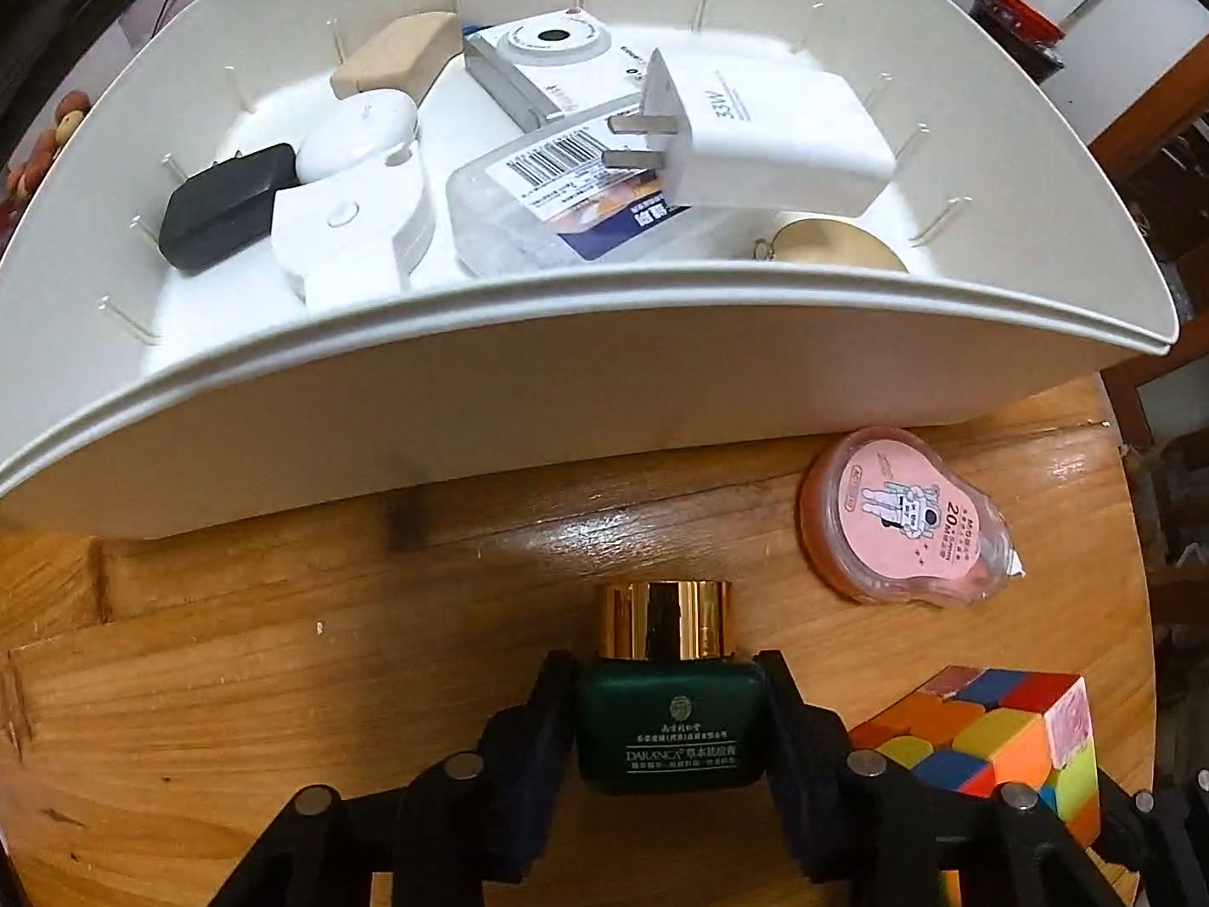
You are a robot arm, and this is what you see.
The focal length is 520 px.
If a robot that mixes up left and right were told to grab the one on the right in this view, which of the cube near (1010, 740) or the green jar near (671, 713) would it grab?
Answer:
the green jar
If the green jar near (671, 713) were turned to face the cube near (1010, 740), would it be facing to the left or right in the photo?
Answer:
right
